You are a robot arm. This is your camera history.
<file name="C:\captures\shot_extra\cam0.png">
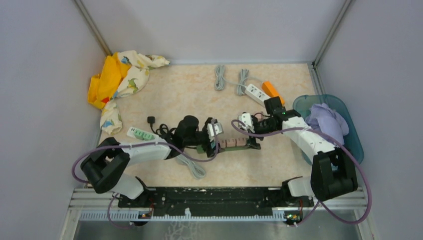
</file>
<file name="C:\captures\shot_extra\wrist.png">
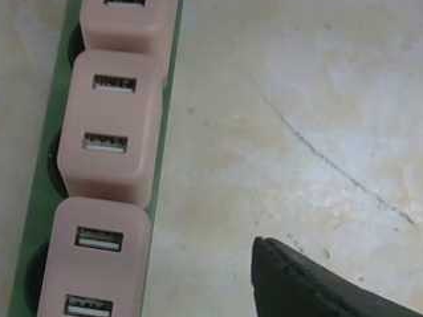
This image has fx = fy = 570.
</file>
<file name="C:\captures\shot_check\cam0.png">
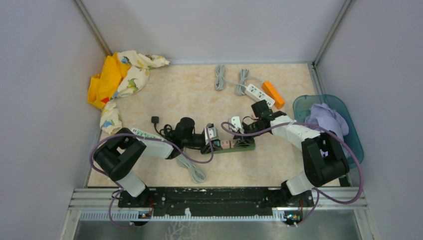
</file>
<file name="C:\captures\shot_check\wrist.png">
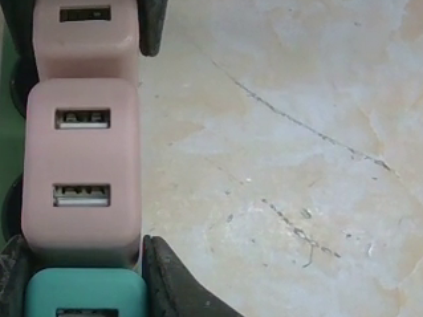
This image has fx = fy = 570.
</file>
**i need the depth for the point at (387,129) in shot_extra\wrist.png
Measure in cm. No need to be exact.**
About 26 cm.

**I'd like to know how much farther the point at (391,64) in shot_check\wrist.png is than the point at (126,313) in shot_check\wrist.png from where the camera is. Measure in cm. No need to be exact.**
About 14 cm.

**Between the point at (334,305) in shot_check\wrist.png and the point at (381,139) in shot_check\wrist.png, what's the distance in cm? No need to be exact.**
About 7 cm.

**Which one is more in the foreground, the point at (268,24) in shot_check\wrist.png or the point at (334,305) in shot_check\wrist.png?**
The point at (334,305) in shot_check\wrist.png.

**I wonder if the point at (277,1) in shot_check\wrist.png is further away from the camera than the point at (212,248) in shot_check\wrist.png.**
Yes.

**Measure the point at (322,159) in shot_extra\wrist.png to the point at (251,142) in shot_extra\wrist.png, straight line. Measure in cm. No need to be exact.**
About 3 cm.

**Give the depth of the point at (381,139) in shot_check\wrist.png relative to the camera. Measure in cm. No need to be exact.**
About 23 cm.

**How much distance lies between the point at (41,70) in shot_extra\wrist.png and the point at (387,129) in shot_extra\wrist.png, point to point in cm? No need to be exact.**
About 15 cm.

